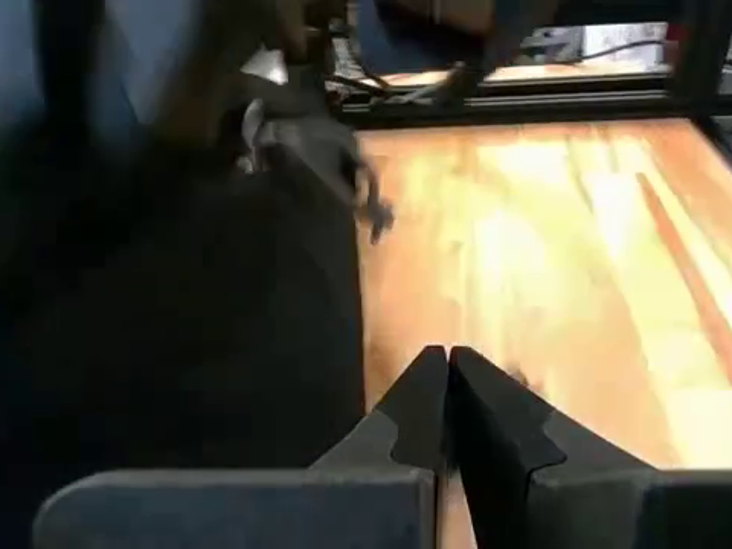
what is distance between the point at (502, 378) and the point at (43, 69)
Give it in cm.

11.2cm

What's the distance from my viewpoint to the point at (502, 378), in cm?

Its depth is about 8.4cm.

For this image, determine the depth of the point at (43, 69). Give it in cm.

Approximately 10.7cm.

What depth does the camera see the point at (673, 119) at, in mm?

Close to 430mm.

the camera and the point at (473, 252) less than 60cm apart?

Yes

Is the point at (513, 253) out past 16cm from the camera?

Yes

